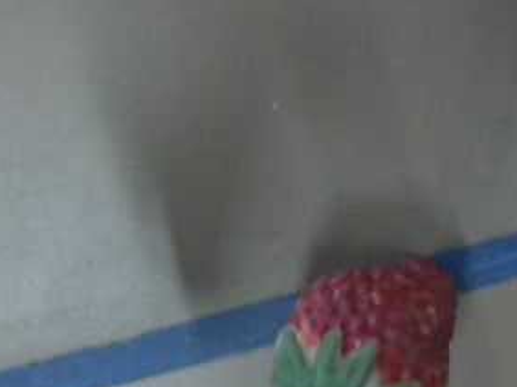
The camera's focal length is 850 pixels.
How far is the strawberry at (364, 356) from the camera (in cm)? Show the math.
Physical size ≈ 3.0 cm
Edge pixels: (276, 345), (446, 367)
Size in pixels = √((446 − 276)² + (367 − 345)²) = 171 px
Distance = focal length × physical size / size in pixels = 850 × 3.0 / 171 = 14.9 cm
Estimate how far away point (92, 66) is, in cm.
15.5
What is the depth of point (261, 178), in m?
0.163
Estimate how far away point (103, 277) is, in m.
0.166
